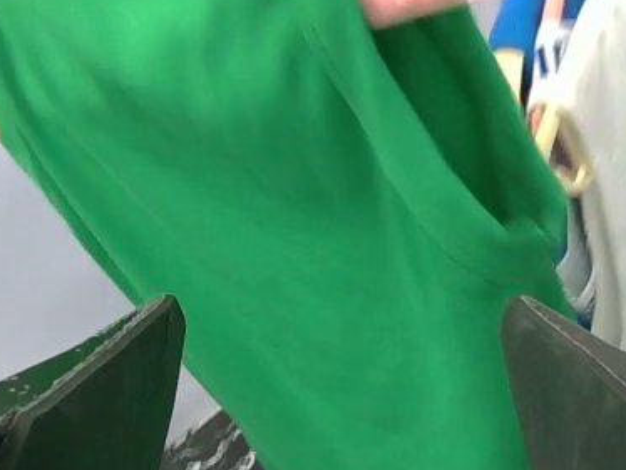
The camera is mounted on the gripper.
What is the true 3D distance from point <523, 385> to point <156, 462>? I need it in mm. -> 74 millimetres
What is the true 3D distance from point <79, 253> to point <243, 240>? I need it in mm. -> 623 millimetres
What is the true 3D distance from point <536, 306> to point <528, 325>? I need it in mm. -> 5 millimetres
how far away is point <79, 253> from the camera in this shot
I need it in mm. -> 838 millimetres
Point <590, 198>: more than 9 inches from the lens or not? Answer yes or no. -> Yes
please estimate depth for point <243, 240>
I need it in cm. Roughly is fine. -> 27 centimetres
